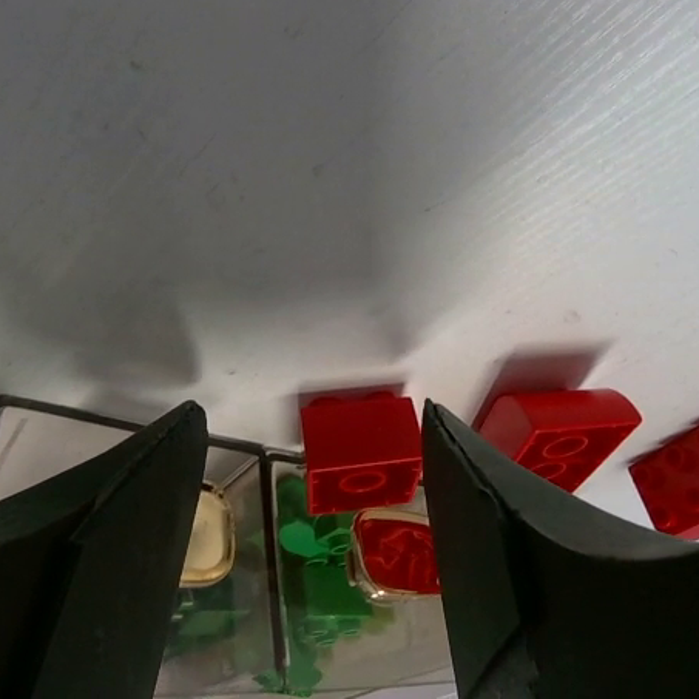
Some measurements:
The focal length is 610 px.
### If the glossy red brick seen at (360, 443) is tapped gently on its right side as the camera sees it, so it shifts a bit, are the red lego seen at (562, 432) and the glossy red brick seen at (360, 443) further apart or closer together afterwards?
further apart

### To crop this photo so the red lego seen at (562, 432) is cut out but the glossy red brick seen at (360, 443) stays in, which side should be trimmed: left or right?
right

